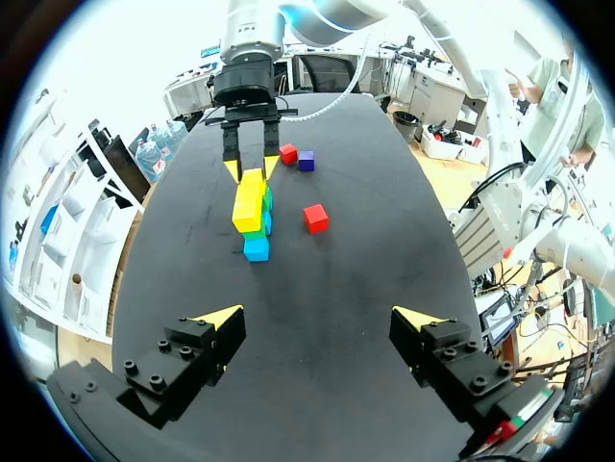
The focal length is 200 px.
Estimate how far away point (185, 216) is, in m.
0.352
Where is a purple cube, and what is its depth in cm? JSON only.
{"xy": [306, 156], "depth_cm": 38.5}
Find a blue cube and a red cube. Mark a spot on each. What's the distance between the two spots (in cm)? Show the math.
Blue cube: pixel (255, 247), depth: about 27.9 cm
Red cube: pixel (314, 216), depth: about 30.7 cm
Offset in the image plane: about 9.7 cm
Depth offset = 30.7 - 27.9 = 2.8 cm
Straight-line distance = sqrt(offset in the image plane^2 + depth offset^2) = sqrt(9.7^2 + 2.8^2) = 10.1 cm
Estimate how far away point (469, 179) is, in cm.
151.4
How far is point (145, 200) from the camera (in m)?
1.464
